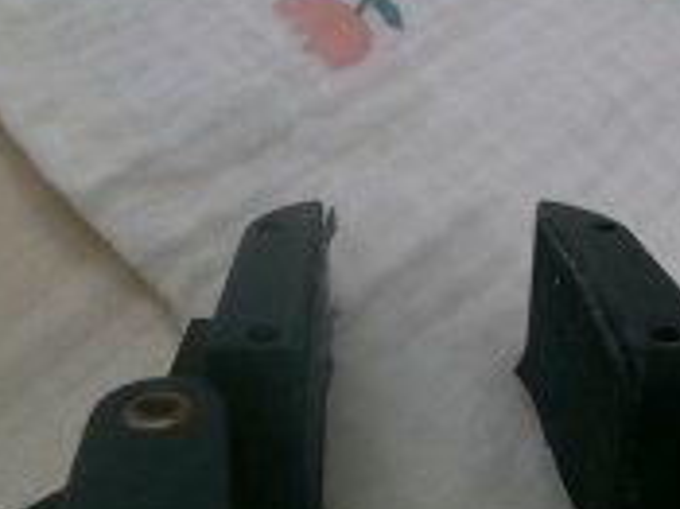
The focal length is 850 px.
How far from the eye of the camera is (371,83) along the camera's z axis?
13.7 centimetres

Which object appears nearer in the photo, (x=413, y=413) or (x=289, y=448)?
(x=289, y=448)

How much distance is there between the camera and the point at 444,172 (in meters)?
0.13

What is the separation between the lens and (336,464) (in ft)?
0.35

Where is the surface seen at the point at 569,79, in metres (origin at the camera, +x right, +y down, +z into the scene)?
(0.039, -0.030, 0.143)

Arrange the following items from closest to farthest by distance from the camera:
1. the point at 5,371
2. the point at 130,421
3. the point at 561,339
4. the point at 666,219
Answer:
1. the point at 130,421
2. the point at 561,339
3. the point at 5,371
4. the point at 666,219

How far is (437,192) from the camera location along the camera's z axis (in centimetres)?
12.9

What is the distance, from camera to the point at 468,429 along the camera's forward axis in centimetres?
11.2

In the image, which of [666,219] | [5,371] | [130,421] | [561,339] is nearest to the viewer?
[130,421]

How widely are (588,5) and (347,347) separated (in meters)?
0.08

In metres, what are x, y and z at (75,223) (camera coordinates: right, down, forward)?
(-0.037, -0.004, 0.119)

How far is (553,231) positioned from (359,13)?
6.8cm

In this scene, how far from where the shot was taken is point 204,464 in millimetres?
61

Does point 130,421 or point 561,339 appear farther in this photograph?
point 561,339

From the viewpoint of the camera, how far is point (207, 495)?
58 millimetres

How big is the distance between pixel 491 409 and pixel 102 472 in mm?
66

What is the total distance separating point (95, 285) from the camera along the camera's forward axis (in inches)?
4.53

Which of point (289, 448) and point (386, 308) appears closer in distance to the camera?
point (289, 448)

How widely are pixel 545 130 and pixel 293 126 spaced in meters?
0.04

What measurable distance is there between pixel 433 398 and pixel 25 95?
0.08 m

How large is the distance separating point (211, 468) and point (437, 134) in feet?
0.28

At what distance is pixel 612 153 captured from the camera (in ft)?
0.45

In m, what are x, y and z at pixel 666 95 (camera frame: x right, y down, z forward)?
(0.057, -0.028, 0.144)
